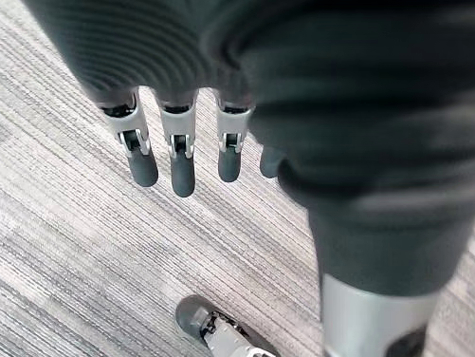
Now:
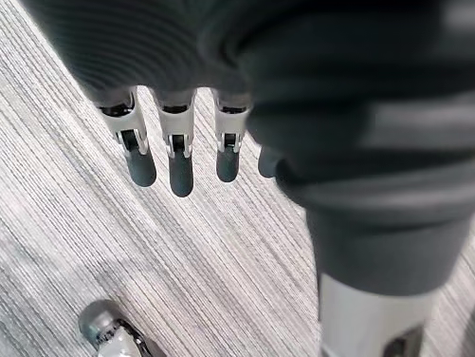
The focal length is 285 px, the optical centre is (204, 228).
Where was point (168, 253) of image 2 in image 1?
[237, 237]
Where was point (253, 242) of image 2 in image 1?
hidden
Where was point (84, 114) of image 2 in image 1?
hidden
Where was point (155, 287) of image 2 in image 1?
[235, 271]
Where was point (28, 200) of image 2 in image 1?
[97, 223]
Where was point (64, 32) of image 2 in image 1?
on the gripper
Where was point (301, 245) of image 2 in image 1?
hidden
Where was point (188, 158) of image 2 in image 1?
on the gripper
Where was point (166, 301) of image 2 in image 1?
[248, 281]
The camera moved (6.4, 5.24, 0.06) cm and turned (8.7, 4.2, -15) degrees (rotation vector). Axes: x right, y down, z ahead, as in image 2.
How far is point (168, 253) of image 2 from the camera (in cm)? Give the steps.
Match in image 1: (237, 237)
Lens distortion: small
Corrected for the turn = (237, 237) rotated by (-8.7, -4.2, 15) degrees = (207, 286)
Disparity in x = 207 - 168 = 39 px
Pixels from centre = 207 - 204 = 3 px
Depth = (focal length · move right - pixels from centre · move ahead) / disparity = (285 · 6.4 - 3 · 0.06) / 39 = (1824 - 0.18) / 39 = 1823.82 / 39 = 46.8 cm
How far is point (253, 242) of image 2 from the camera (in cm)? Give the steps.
Match in image 1: hidden, so can't triangulate
Estimated depth ≈ 50.7 cm
